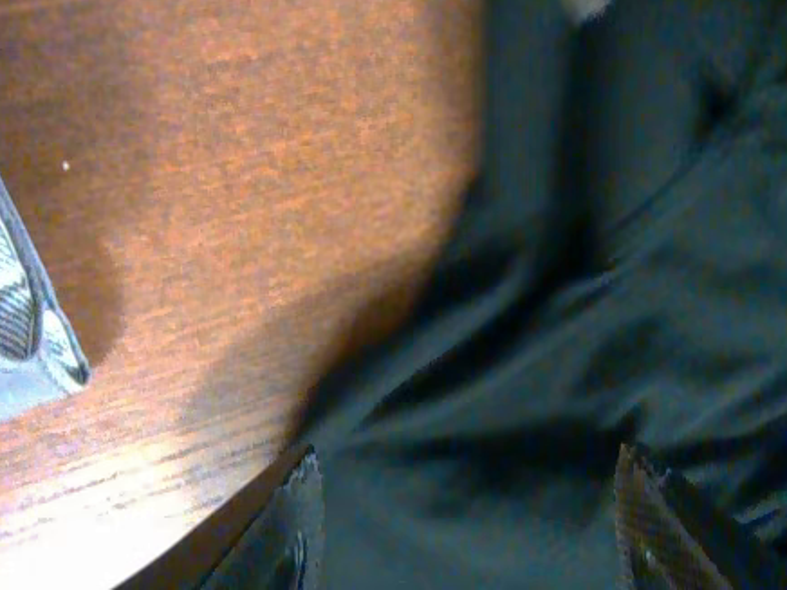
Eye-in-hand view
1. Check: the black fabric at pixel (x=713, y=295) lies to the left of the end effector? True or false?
False.
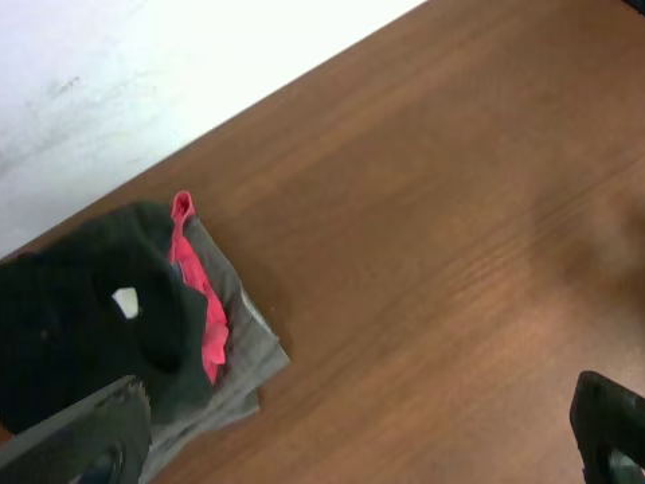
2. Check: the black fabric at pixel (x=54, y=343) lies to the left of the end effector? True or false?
True.
